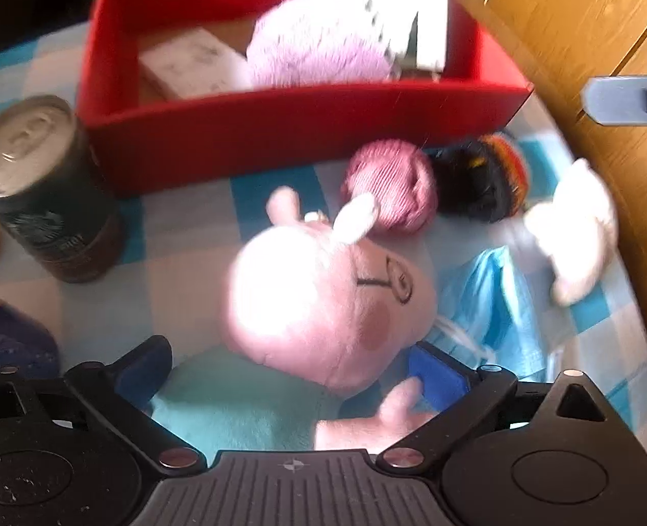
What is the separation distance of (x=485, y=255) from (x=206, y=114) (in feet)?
0.511

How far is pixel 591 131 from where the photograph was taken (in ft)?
1.811

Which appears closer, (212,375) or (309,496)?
(309,496)

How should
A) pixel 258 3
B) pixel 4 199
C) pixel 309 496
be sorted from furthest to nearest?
pixel 258 3 → pixel 4 199 → pixel 309 496

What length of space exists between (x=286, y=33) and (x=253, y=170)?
102mm

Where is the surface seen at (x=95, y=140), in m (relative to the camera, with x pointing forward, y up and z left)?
(0.149, 0.057, 0.106)

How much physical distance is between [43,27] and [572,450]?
2.721 ft

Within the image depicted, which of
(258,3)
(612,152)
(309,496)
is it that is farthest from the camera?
(612,152)

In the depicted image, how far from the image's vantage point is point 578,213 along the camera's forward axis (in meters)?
0.197

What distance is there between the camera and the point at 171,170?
0.193 meters

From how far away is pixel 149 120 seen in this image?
0.500 ft

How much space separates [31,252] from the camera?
136 millimetres

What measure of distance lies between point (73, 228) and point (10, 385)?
0.086 meters

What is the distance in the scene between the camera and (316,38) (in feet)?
0.727

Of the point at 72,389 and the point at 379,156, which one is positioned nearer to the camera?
the point at 72,389

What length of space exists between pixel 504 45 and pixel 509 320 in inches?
32.26

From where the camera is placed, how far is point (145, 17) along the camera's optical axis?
0.240 metres

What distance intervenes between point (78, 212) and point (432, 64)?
23.6 cm

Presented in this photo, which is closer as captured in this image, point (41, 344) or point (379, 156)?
point (41, 344)

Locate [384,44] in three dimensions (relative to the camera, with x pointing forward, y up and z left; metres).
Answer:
(0.225, 0.146, -0.044)

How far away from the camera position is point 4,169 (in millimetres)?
101

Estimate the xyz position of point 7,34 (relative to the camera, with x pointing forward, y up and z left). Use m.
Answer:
(0.336, 0.341, 0.458)

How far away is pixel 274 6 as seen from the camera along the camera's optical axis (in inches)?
10.91
